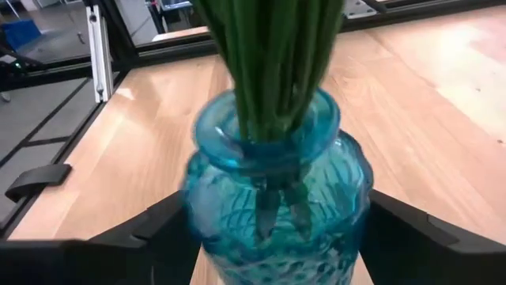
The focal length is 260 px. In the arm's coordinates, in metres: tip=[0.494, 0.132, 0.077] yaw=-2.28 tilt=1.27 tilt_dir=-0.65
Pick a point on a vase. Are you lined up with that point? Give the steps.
Vase: pixel (277, 200)
Where the gripper would land if it went straight down: (296, 273)
Gap right in the picture ≈ 0.002 m
Gap up in the picture ≈ -0.030 m, ignoring height (the point only appears above the landing spot because of the viewpoint)
Picture right, in the arm's axes = (cos(yaw), sin(yaw)) = (cos(-2.28), sin(-2.28)) = (-0.651, -0.759)
Picture up, in the arm's axes = (-sin(yaw), cos(yaw)) = (0.759, -0.651)
Move = gap right · picture right + gap up · picture up = 0.002 · (-0.651, -0.759) + (-0.030) · (0.759, -0.651) = (-0.024, 0.018) m
Target = tip + move = (0.494, 0.132) + (-0.024, 0.018) = (0.470, 0.150) m
Distance to move = √((-0.024)² + 0.018²) = 0.030 m
Lined up (within 0.02 m)? 0.030 ≥ 0.02, so no
